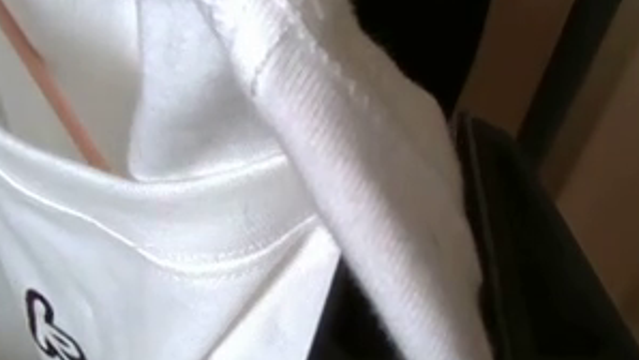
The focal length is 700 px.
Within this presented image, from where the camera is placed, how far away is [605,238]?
78.2cm

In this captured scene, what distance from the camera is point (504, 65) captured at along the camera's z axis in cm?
79.1

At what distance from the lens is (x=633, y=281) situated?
77.4cm

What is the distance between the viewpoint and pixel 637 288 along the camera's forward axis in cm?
77.3

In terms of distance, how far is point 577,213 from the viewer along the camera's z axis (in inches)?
31.21
